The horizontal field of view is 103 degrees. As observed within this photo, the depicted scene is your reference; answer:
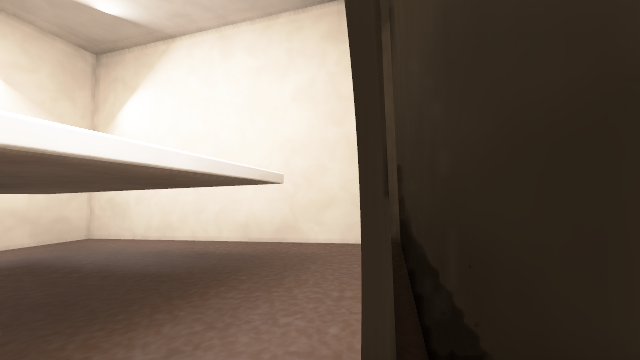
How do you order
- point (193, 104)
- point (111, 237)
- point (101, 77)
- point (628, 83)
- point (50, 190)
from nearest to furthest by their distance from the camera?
point (628, 83) → point (50, 190) → point (193, 104) → point (111, 237) → point (101, 77)

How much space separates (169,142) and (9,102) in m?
1.860

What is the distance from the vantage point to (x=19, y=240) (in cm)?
329.3

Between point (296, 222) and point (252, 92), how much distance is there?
1832mm

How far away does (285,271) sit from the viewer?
1886 millimetres

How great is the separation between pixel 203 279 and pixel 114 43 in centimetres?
427.9

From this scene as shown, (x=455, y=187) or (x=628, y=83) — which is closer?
(x=628, y=83)

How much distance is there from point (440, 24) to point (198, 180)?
154.4 centimetres

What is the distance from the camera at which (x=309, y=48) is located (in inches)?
129.04

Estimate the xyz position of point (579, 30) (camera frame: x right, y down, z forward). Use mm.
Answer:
(133, -77, 132)

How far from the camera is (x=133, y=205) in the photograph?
3.862m

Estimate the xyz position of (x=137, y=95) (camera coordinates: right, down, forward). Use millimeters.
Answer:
(-2829, -1310, 3982)

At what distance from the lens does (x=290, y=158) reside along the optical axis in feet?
10.658

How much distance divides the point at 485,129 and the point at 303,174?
116.17 inches

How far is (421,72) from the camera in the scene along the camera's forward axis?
2.256ft

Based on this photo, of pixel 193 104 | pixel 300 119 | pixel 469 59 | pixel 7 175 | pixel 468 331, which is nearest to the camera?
pixel 469 59

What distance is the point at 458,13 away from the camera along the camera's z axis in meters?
0.335

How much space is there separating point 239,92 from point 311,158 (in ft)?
4.593

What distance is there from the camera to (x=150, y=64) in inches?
155.66

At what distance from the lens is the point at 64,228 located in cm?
375.2

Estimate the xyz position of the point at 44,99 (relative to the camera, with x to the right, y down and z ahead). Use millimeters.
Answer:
(-3859, -1128, 3598)

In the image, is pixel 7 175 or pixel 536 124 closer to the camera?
pixel 536 124
